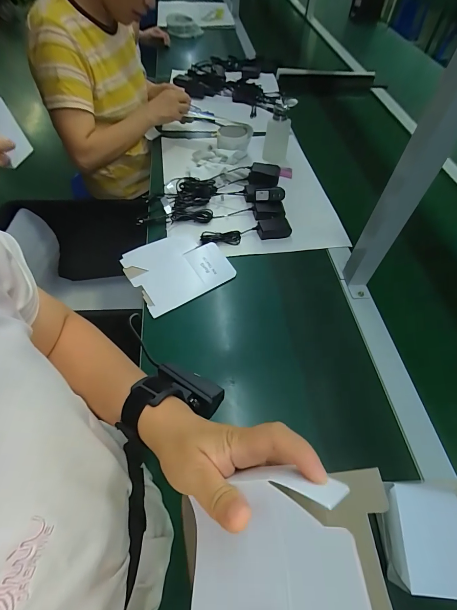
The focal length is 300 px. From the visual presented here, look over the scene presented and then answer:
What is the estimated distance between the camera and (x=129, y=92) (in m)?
0.819

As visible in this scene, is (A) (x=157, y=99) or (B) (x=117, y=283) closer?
(A) (x=157, y=99)

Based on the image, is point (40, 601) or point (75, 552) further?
point (75, 552)

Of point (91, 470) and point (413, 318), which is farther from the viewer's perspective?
point (413, 318)

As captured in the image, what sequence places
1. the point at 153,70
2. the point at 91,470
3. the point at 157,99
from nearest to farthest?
1. the point at 91,470
2. the point at 157,99
3. the point at 153,70

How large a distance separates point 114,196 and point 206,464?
3.074 ft

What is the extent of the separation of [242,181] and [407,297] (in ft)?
1.586

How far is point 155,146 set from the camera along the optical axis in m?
0.914

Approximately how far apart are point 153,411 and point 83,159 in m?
0.719

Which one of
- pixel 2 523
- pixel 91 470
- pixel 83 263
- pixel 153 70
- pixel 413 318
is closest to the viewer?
pixel 2 523

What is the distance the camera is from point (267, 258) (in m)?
0.668

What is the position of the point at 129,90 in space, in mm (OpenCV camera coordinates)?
(-266, -573, 817)

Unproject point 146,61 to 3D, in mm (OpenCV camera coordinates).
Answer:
(-360, -1070, 1341)

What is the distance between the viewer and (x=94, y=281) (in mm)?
1107

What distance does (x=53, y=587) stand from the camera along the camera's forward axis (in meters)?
0.163

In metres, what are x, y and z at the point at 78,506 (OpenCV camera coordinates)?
(-0.092, 0.123, 0.186)

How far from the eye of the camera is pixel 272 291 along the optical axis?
0.633 m

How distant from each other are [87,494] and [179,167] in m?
0.839

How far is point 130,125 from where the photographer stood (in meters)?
0.807

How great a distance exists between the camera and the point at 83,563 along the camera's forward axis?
188 millimetres

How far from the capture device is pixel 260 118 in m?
1.031

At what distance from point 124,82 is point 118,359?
0.812 meters

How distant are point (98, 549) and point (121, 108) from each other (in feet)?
3.049
